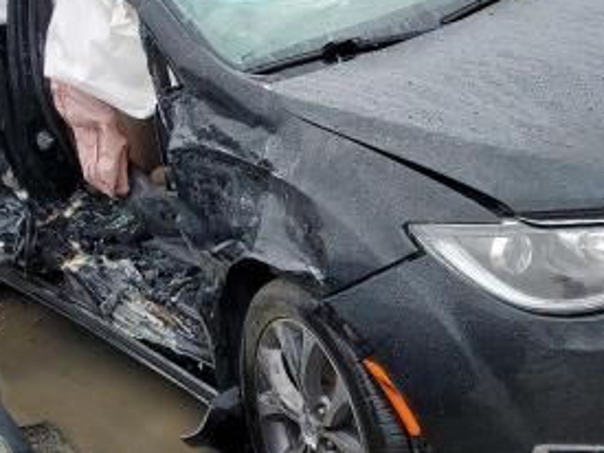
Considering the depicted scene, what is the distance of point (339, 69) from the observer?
2.87 meters

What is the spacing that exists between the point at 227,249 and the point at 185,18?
2.13 ft

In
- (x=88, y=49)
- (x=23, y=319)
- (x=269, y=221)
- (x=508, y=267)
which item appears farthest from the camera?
(x=23, y=319)

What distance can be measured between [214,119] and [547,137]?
0.93 metres

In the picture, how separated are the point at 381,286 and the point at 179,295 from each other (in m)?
1.28

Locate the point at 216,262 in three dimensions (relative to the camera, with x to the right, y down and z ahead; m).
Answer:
(-0.21, 0.09, 2.97)

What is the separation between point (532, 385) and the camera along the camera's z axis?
2.25m

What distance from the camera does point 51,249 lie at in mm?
4204

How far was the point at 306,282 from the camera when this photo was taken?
2.60 m

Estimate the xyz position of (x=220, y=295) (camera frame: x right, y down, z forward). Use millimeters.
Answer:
(-201, 172, 2983)

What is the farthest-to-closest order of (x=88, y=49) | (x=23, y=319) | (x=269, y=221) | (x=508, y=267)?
(x=23, y=319) > (x=88, y=49) > (x=269, y=221) > (x=508, y=267)

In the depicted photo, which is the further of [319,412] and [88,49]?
[88,49]

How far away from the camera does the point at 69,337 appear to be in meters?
5.09

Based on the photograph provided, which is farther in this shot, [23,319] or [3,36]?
[23,319]

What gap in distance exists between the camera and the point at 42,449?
161 inches

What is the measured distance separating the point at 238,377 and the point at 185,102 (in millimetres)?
719

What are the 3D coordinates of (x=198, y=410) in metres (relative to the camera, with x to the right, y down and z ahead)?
(-0.35, 0.62, 4.08)

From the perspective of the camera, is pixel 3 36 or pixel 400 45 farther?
pixel 3 36

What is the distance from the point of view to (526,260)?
7.43ft

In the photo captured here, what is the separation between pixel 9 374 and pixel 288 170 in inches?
102

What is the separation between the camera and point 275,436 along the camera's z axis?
3.02m

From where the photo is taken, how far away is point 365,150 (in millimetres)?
2512

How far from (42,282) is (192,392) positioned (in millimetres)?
1125
